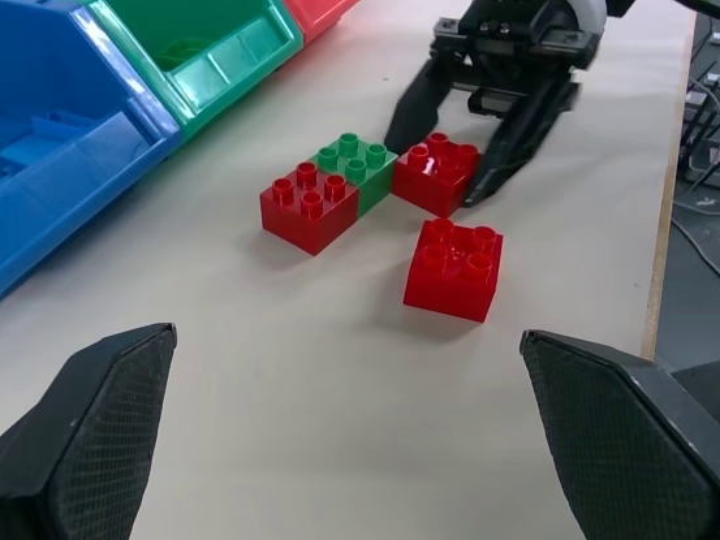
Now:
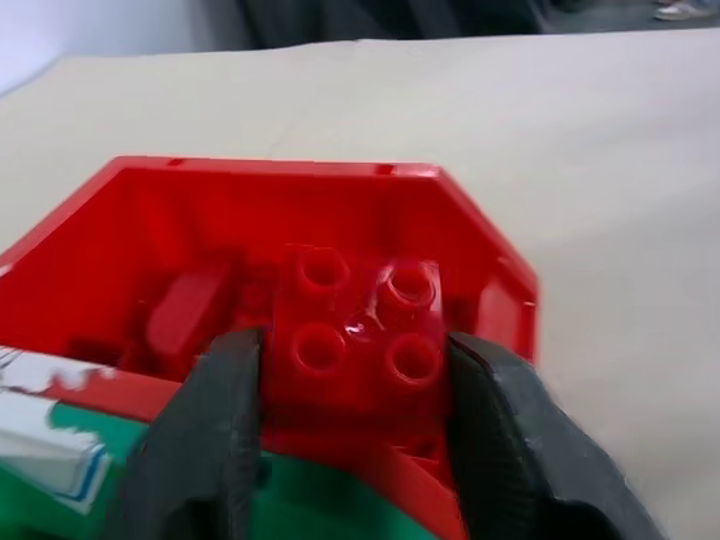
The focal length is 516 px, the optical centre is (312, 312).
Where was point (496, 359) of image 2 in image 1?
on the gripper
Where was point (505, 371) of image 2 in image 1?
on the gripper
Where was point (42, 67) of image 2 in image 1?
out of view
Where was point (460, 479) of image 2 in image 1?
on the gripper
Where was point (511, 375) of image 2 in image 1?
on the gripper
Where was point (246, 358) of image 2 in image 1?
on the gripper
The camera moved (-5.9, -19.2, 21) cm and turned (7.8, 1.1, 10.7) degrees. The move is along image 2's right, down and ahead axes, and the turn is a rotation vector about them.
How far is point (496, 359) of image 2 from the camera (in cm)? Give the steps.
In image 1: it moves with the camera, so can't triangulate
Depth by eye ~ 8.1 cm
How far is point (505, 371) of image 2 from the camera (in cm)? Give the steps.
In image 1: it moves with the camera, so can't triangulate
Depth by eye ~ 7.7 cm
